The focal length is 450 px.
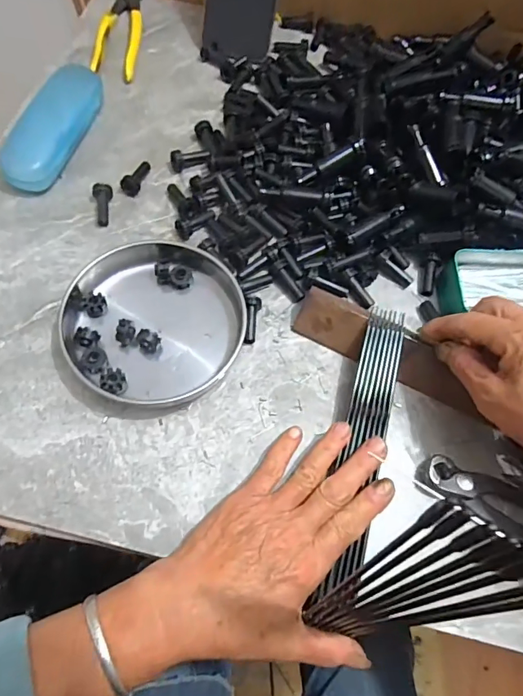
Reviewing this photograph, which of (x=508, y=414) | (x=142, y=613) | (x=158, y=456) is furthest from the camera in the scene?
(x=158, y=456)

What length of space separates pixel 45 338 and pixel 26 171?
163 millimetres

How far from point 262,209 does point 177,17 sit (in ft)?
1.057

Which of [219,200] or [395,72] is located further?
[395,72]

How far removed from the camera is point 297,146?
461mm

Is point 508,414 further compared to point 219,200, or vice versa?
point 219,200

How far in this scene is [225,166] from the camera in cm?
43.9

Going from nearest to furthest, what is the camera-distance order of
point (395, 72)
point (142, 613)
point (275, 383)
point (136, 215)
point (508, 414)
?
point (142, 613) < point (508, 414) < point (275, 383) < point (136, 215) < point (395, 72)

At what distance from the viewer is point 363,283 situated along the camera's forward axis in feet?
1.319

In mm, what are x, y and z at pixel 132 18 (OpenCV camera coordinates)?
(-152, -387, 539)

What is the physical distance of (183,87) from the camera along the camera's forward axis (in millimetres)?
497

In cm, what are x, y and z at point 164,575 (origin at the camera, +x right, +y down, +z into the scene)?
(-5.8, 13.5, 26.2)

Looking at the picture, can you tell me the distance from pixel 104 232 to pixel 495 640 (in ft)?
1.426

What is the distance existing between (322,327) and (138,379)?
0.153 m

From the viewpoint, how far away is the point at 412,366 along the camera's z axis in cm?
37.4

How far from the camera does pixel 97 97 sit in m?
0.464

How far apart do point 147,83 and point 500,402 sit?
0.468 meters

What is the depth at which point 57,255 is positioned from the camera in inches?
15.55

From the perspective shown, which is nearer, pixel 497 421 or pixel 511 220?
pixel 497 421

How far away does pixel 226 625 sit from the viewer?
0.255m

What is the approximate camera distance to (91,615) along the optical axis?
0.815ft

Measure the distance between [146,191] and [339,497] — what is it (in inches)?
12.90

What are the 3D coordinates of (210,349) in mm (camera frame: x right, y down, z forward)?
(-42, 2, 367)
